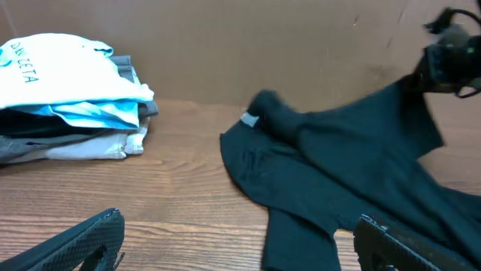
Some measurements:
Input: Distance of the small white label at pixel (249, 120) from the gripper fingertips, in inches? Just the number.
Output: 16.2
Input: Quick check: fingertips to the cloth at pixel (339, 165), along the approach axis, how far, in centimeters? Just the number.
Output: 27.6
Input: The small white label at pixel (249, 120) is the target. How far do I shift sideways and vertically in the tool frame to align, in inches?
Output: 0.6 to the right, 4.7 down
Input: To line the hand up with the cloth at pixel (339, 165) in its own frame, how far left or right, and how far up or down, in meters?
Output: 0.164 to the right, 0.153 down
